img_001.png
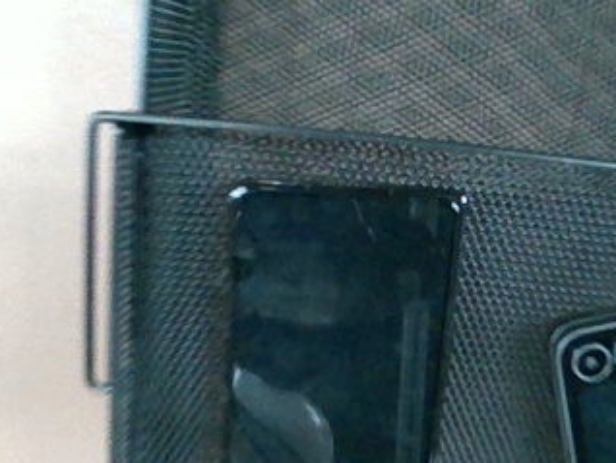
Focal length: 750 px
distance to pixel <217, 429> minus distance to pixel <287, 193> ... 1.5 inches
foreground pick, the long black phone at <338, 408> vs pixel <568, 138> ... The long black phone at <338, 408>
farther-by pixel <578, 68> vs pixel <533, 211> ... 2.7 inches
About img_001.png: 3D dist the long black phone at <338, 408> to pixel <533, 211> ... 4.1 inches
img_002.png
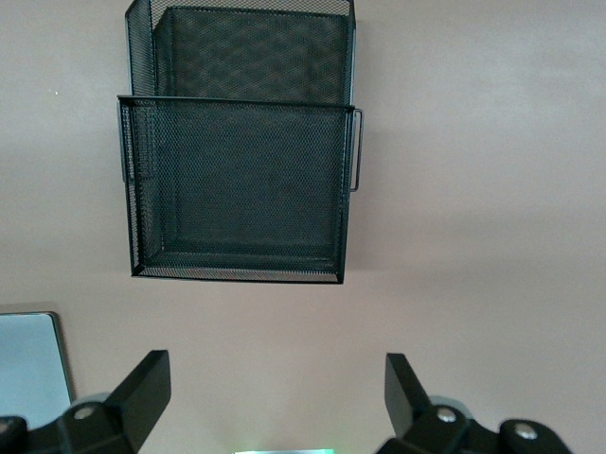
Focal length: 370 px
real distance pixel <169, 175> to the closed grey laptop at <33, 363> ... 16.0 inches
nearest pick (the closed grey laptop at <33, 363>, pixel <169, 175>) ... Pixel <169, 175>
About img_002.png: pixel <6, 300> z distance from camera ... 23.0 inches
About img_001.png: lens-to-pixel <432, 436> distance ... 9.9 inches
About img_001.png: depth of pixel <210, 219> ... 9.5 inches
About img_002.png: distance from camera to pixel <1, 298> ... 23.0 inches
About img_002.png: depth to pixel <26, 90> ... 20.2 inches
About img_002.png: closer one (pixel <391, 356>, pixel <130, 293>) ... Pixel <391, 356>
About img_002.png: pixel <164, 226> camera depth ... 20.4 inches
